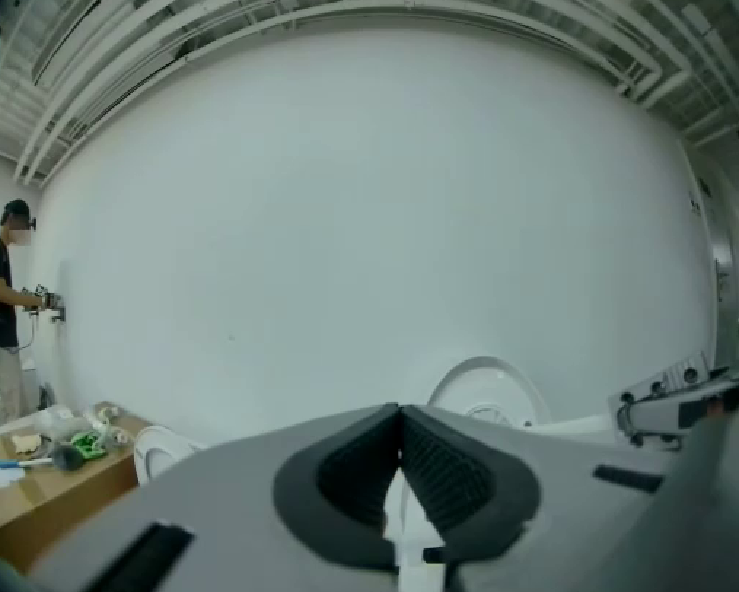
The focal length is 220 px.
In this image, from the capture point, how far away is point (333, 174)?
63.5 cm

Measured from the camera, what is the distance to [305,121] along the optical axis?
66.3 centimetres

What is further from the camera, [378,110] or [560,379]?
[378,110]

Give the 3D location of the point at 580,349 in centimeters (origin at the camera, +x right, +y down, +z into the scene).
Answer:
(69.6, 18.2, 52.4)

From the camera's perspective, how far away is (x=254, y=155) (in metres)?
0.67

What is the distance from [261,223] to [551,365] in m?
1.01

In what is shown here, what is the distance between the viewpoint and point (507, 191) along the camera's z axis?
581mm

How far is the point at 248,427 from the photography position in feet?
2.00

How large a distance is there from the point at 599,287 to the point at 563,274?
0.19 meters

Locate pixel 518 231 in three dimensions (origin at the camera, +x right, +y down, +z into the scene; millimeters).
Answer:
(454, -205, 570)

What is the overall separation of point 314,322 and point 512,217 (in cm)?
67.5

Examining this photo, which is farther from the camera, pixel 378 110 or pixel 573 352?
pixel 378 110

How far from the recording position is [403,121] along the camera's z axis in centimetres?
63.0

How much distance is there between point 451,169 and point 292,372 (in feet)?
2.55

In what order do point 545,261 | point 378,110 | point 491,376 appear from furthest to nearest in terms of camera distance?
point 378,110 > point 545,261 > point 491,376

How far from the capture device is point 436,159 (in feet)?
2.00

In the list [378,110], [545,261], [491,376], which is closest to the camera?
[491,376]

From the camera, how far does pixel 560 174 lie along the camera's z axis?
0.57 metres

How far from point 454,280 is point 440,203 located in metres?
0.24

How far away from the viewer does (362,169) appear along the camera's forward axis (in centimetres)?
62.8

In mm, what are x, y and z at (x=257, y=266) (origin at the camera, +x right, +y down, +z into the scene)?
(-338, -89, 637)

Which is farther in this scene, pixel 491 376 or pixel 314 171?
pixel 314 171

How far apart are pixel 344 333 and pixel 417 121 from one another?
2.412ft
